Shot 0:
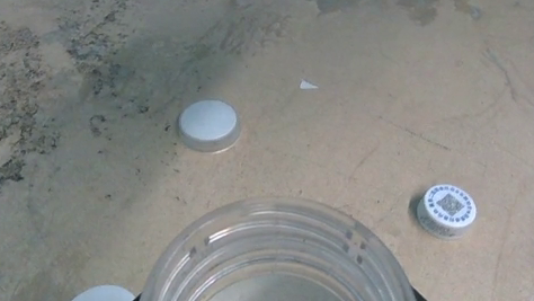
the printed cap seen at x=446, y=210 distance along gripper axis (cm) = 13
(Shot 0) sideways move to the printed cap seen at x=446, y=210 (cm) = 9 right
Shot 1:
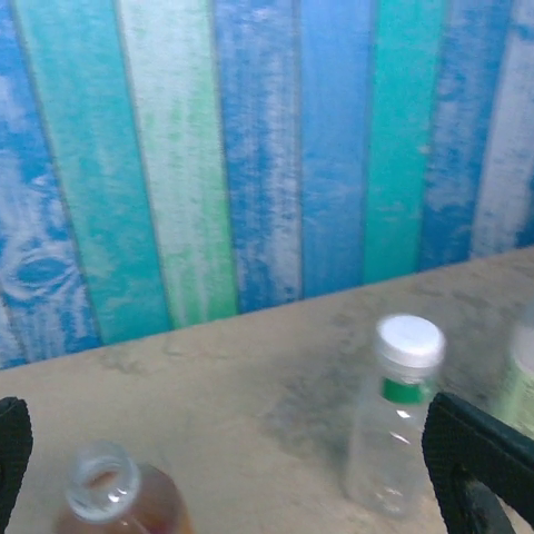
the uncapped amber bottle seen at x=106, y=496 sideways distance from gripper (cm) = 5 left
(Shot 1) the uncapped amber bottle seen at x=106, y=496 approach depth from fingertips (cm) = 5
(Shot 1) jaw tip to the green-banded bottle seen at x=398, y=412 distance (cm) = 24
